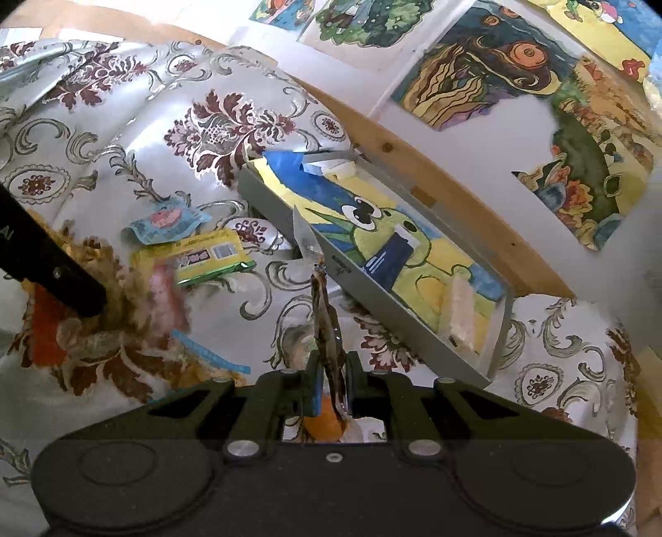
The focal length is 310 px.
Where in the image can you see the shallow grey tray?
(286, 215)

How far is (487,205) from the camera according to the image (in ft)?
1.750

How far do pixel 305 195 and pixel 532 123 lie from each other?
1.531ft

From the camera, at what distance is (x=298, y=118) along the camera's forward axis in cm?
43.9

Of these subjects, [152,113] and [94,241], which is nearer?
[94,241]

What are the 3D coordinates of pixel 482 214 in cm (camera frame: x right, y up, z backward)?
(25.5, 12.1, -48.2)

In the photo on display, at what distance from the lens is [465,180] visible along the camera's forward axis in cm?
54.1

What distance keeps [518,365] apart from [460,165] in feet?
1.310

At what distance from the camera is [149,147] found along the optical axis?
0.291 metres

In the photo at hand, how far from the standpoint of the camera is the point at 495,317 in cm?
38.7

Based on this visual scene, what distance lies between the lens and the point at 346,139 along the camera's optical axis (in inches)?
20.04

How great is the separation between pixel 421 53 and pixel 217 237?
57.6cm

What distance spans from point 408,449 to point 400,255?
0.339 meters

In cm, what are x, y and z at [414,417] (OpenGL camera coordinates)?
(1.9, -3.2, -6.8)

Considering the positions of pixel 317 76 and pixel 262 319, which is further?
pixel 317 76

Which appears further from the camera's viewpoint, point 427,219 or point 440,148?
point 440,148

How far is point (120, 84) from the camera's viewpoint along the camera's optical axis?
0.286 metres

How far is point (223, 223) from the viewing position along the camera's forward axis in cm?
30.6
